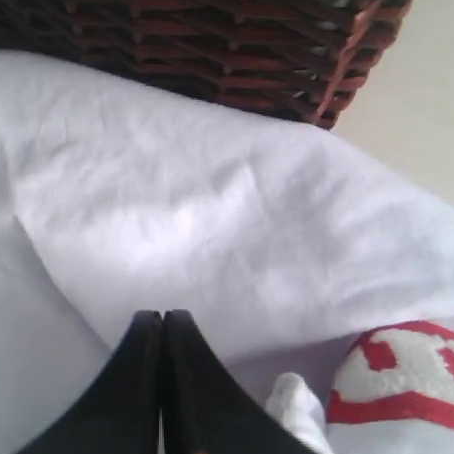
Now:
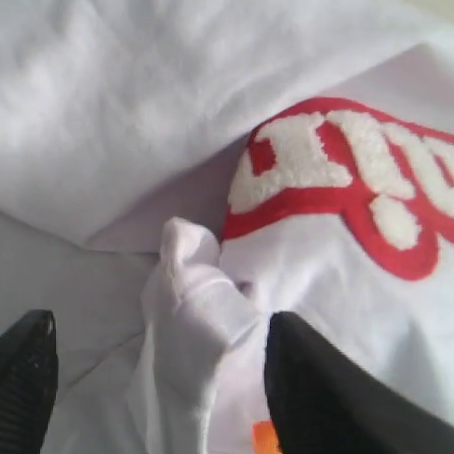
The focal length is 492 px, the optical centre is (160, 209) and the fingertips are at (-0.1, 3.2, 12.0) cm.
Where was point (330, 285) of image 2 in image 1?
out of view
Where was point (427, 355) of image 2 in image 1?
out of view
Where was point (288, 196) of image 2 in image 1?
[413, 399]
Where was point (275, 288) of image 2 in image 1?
out of view
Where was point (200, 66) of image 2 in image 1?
[339, 254]
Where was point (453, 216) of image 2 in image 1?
out of view
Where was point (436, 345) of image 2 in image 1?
out of view
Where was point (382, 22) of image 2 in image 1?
out of view
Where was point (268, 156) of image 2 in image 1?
[388, 357]
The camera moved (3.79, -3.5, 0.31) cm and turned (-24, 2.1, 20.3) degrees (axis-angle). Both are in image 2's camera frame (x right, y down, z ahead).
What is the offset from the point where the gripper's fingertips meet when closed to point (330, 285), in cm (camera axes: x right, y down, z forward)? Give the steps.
In image 1: out of view, so can't triangulate
Estimated depth ≈ 15.7 cm
Right of the camera = (x − centre x) × depth ÷ focal length = (330 − 160) × 15.7 ÷ 492 = 5.4 cm
Down from the camera = (y − centre y) × depth ÷ focal length = (285 − 209) × 15.7 ÷ 492 = 2.4 cm
From the fingertips = (right, down, depth) − fingertips = (5.4, 2.4, 15.7) − (-0.1, 3.2, 12.0) = (5.5, -0.8, 3.7) cm
Would closing now pinch that exact spot? no
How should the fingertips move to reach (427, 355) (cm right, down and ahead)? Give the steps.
In image 1: out of view, so can't triangulate
Estimated depth ≈ 15.6 cm
Right of the camera = (x − centre x) × depth ÷ focal length = (427 − 160) × 15.6 ÷ 492 = 8.5 cm
Down from the camera = (y − centre y) × depth ÷ focal length = (355 − 209) × 15.6 ÷ 492 = 4.6 cm
From the fingertips = (right, down, depth) − fingertips = (8.5, 4.6, 15.6) − (-0.1, 3.2, 12.0) = (8.6, 1.4, 3.6) cm
Would closing now pinch that exact spot? no
